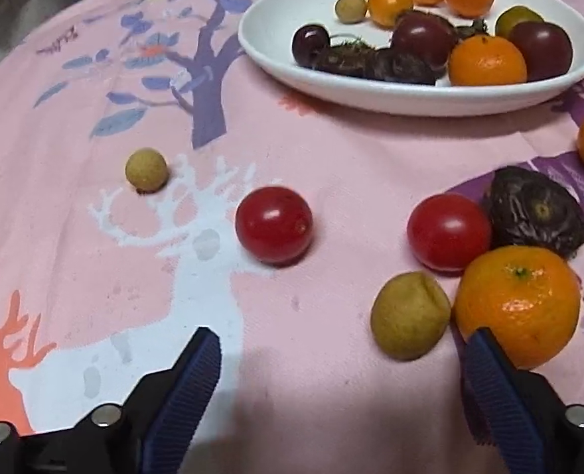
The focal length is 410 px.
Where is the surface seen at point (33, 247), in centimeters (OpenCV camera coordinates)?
(-14.6, 0.6, 19.7)

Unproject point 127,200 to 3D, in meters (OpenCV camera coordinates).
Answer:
(-0.091, -0.019, 0.211)

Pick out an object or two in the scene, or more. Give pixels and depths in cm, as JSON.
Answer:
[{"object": "small yellow-brown fruit", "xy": [409, 315], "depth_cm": 12.0}, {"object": "mandarin", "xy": [519, 305], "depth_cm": 10.5}, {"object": "dark wrinkled fruit", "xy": [537, 211], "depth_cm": 13.3}, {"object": "small tan fruit", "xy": [146, 170], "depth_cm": 20.4}, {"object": "white plate", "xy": [282, 27], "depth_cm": 28.8}, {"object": "red tomato", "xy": [448, 233], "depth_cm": 13.2}]

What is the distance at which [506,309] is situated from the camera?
0.106m

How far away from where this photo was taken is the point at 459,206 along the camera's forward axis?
0.448 ft

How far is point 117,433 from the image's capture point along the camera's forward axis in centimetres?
7.0

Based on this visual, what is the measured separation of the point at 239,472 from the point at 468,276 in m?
0.100

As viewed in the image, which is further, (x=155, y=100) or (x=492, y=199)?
(x=155, y=100)

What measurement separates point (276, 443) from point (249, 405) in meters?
0.017

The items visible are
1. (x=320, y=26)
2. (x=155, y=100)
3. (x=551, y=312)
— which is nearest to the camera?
(x=551, y=312)

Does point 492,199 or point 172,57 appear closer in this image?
point 492,199

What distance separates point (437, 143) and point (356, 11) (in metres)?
0.156

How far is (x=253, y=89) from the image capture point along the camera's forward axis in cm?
24.5

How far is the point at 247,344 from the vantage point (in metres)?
0.147

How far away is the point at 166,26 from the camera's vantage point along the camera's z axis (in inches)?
14.59

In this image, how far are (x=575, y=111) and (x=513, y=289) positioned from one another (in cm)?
16.8

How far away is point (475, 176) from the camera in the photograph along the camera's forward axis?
0.177 meters

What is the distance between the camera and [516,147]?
0.183 metres
